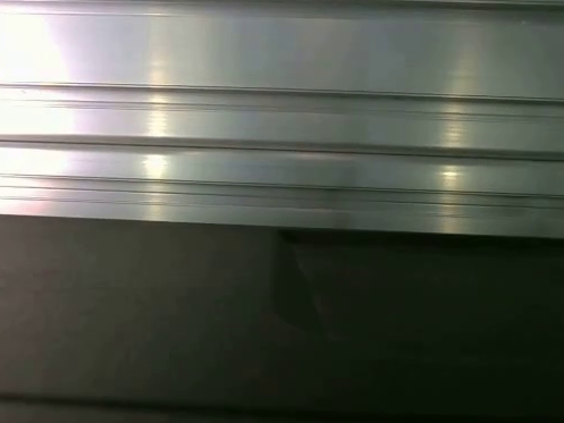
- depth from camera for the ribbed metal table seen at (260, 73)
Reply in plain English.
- Around 20.5 centimeters.
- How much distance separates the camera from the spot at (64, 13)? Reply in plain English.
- It's 19.0 centimeters away.
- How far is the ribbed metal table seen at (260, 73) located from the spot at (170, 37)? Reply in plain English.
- It comes to 4.3 centimeters.
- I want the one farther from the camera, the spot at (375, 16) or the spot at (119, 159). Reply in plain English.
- That's the spot at (119, 159).
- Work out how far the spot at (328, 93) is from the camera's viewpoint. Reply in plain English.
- The spot at (328, 93) sits about 20.9 centimeters away.
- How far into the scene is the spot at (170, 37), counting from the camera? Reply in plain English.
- Roughly 19.6 centimeters.
